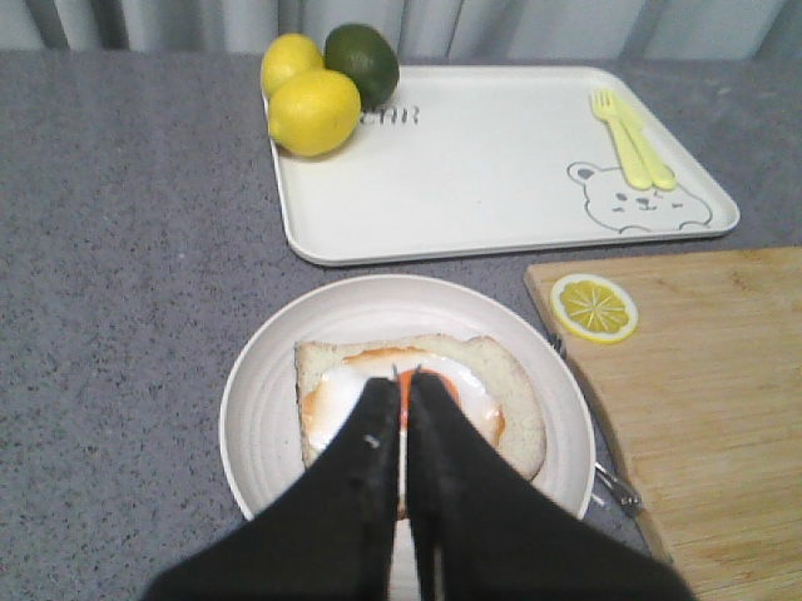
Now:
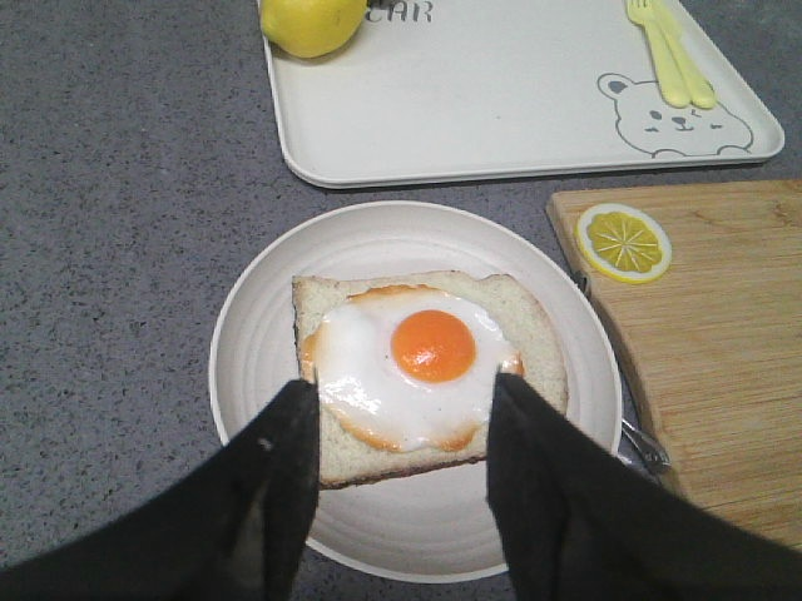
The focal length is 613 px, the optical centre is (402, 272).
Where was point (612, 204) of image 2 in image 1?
[582, 275]
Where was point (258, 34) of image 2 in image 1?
[266, 137]
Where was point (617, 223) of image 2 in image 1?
[587, 290]
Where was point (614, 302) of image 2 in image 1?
[587, 360]
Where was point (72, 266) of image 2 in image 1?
[98, 338]
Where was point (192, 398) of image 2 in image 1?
[203, 452]
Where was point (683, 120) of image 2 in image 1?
[646, 201]
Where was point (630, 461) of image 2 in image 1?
[606, 503]
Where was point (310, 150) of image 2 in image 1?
[311, 234]
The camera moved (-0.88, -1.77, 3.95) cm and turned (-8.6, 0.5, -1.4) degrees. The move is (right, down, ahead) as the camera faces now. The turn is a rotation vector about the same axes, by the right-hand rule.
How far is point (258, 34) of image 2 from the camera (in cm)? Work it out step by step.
In image 1: (266, 137)
Lens distortion: small
Without the rotation = (266, 137) rotated by (8.6, -0.5, 1.4) degrees = (259, 32)
Parallax in y = 32 - 34 = -2 px, too small to triangulate
Depth by eye ≈ 46.4 cm
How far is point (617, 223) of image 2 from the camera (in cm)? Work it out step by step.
In image 1: (587, 290)
Lens distortion: small
Without the rotation = (587, 290) rotated by (8.6, -0.5, 1.4) degrees = (583, 202)
Parallax in x = 583 - 617 = -34 px
Pixels from centre = 583 - 402 = 181 px
Depth = (focal length * move right - pixels from centre * move ahead) / parallax = (613 * (-0.88) - 181 * 3.95) / (-34) = (-539.44 - 714.95) / (-34) = -1254.39 / (-34) = 36.9 cm
